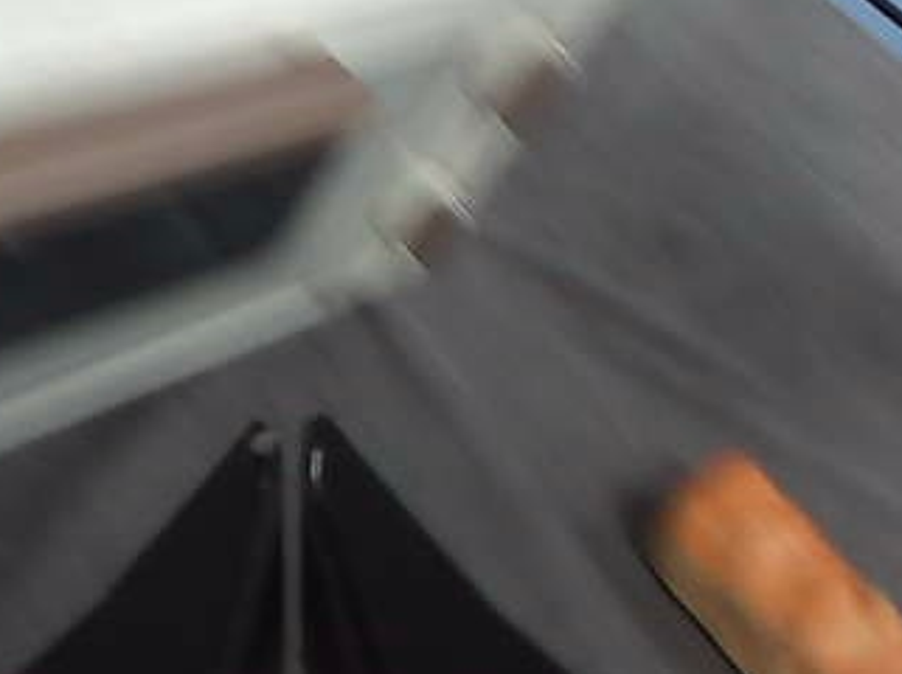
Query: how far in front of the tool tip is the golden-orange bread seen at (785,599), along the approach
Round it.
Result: around 27 cm
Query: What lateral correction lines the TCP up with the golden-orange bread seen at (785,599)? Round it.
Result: right: 18 cm
